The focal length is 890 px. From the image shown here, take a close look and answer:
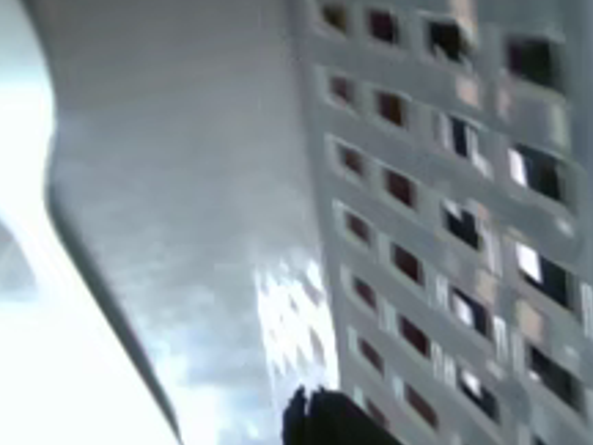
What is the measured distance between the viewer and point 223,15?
171 millimetres

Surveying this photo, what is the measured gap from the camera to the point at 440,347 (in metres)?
0.156

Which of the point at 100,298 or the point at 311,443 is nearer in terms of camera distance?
the point at 311,443

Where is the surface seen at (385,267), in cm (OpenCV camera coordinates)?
(1.5, 0.8, 16.8)

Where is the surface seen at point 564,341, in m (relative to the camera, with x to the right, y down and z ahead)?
(0.031, 0.014, 0.120)

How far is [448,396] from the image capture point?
0.157 metres

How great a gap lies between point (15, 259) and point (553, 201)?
0.104 m

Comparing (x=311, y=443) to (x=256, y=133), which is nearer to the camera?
(x=311, y=443)

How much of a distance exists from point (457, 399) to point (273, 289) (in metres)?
0.050

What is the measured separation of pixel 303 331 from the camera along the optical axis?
0.647ft

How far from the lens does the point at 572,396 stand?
121 mm

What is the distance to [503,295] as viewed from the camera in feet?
0.433

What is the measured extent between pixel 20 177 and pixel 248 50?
0.051m

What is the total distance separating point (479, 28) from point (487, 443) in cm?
6.4

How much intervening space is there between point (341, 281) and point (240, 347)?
2.5 cm

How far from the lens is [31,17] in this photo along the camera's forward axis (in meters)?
0.160

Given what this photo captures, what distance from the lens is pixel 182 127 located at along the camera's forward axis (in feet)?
0.576

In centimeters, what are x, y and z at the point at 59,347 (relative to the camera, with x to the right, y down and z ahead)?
(-4.9, 2.6, 18.2)

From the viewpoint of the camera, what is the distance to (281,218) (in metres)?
0.188
